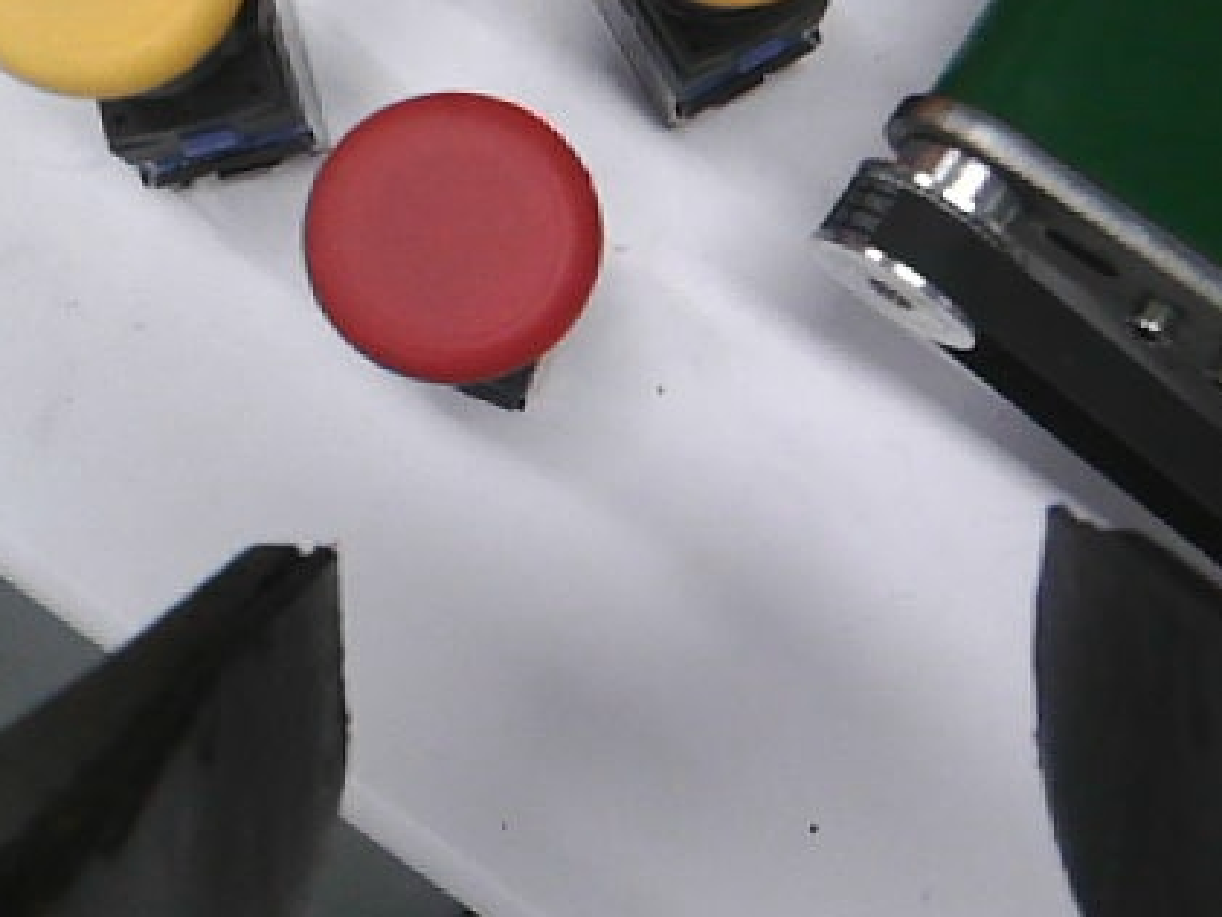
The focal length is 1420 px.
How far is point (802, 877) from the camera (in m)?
0.251
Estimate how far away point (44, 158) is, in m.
0.254
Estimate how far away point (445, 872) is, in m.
0.247
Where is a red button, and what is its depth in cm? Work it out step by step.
Position in the image: (457, 213)
Opposite edges: (318, 183), (591, 292)
Apparent size = sqrt((591 - 318)^2 + (292 - 183)^2) = 294 px
Actual size: about 3.7 cm
Distance = focal length * actual size / apparent size = 1420 * 3.7 / 294 = 17.9 cm
